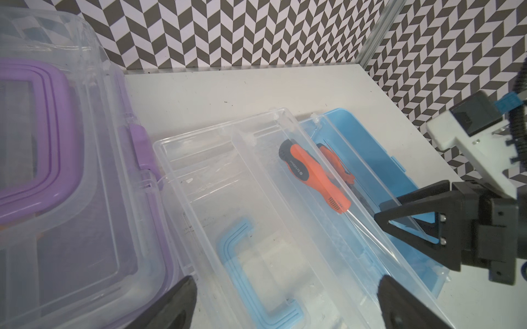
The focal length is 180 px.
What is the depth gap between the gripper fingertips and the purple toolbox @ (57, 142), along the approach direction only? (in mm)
The purple toolbox @ (57, 142): 59 mm.
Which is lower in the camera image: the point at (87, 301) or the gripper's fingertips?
In the camera image, the point at (87, 301) appears lower than the gripper's fingertips.
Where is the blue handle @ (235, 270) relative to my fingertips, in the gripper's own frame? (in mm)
The fingertips will meet the blue handle @ (235, 270) after a gripper-frame move of 47 mm to the left, 121 mm down and 91 mm forward.
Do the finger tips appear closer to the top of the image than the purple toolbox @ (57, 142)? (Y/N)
N.
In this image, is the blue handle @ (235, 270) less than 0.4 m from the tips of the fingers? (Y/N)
Y.
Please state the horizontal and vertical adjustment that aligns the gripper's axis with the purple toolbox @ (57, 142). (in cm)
It's 14.9 cm to the left and 4.7 cm up in the gripper's frame.
